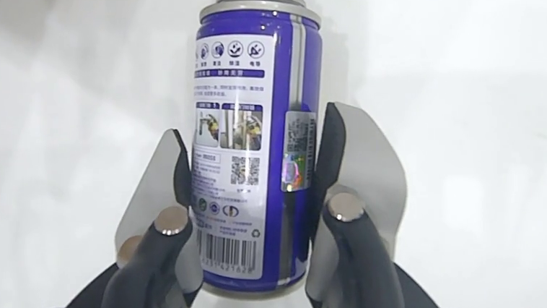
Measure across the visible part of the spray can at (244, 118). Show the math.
Actual size ≈ 3.5 cm
Edges: (195, 116), (315, 123)
Size in the image = √((315 - 195)² + (123 - 116)²) = 120 px
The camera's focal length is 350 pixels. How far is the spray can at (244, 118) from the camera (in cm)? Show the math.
Depth = focal length × actual size / size in the image = 350 × 3.5 / 120 = 10.2 cm
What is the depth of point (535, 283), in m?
0.136
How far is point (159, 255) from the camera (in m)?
0.073
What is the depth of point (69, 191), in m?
0.173
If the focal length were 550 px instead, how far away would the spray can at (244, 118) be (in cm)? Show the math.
Depth = focal length × actual size / size in the image = 550 × 3.5 / 120 = 16.0 cm
